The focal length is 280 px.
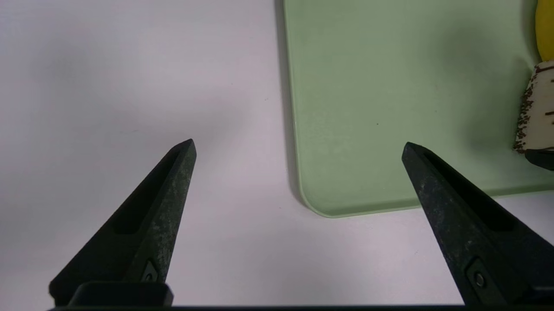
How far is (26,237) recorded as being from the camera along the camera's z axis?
0.239 meters

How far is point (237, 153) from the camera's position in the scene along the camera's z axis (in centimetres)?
26.4

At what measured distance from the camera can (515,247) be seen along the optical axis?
2.76 inches

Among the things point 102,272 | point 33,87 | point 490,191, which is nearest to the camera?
point 102,272

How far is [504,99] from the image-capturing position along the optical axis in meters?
0.300

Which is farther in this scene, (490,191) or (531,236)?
(490,191)

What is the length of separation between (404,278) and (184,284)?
0.217 metres

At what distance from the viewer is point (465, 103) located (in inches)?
11.57

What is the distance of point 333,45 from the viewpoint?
277 mm

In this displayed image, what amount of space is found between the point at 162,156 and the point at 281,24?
171 mm

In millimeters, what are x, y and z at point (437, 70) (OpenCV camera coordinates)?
(169, -91, 291)

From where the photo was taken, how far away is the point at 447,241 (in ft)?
0.304

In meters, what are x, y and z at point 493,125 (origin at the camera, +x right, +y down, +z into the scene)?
(0.234, -0.034, 0.297)

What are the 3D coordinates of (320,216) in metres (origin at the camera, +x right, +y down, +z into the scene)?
(0.043, 0.058, 0.273)

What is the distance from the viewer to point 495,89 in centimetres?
29.9

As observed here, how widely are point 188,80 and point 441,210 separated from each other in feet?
0.767

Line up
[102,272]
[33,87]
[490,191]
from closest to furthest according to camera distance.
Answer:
[102,272] → [33,87] → [490,191]

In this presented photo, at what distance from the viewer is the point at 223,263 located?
0.852ft

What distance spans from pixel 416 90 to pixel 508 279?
257 millimetres

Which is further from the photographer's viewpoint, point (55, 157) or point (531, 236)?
point (55, 157)

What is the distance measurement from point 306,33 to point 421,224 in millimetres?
227

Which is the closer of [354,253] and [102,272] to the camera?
[102,272]

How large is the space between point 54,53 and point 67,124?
0.210ft
